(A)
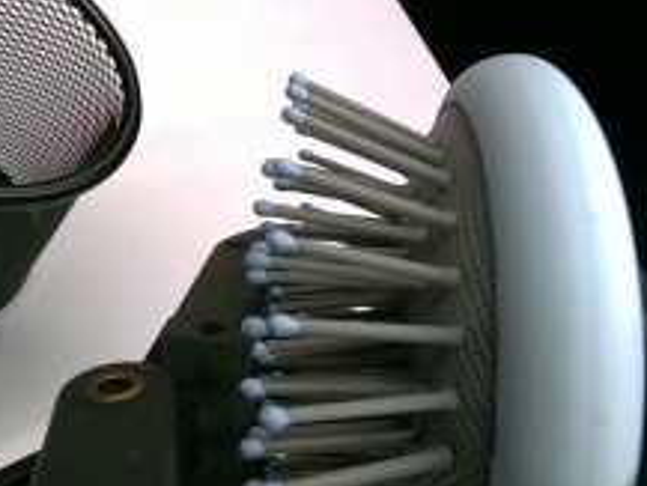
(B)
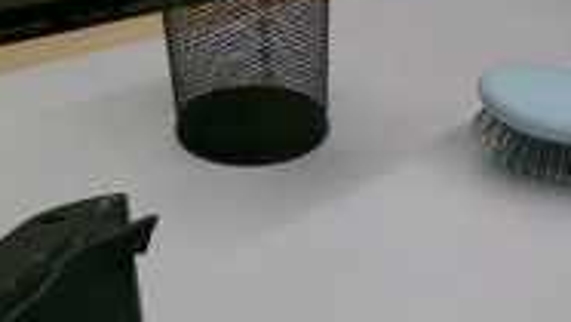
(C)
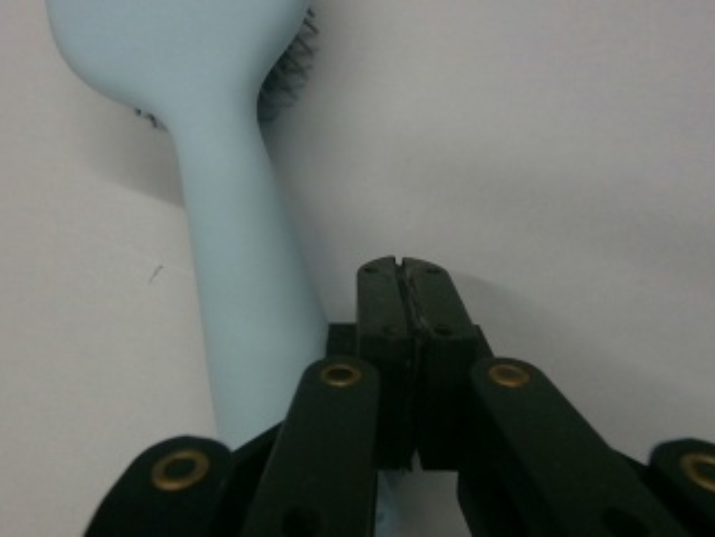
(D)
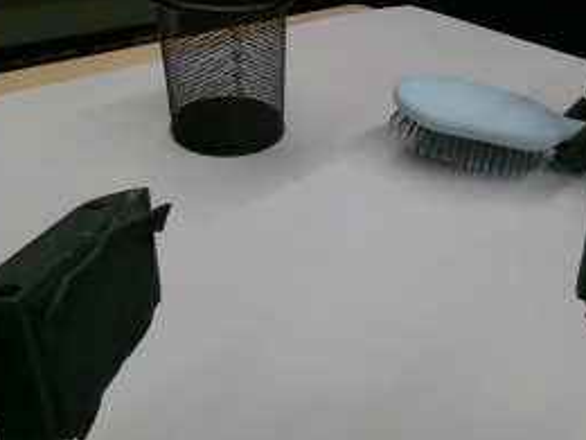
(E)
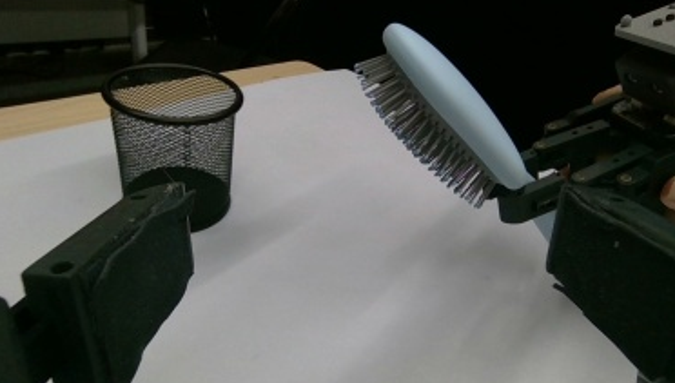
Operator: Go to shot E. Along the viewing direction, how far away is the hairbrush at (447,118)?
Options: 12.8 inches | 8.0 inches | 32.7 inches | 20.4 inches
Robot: 8.0 inches
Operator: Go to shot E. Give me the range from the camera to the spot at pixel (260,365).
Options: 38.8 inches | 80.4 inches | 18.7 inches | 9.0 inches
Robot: 9.0 inches
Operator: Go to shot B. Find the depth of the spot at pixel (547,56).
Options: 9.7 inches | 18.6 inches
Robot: 18.6 inches
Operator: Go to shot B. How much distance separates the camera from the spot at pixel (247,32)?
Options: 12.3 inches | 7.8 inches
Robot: 12.3 inches
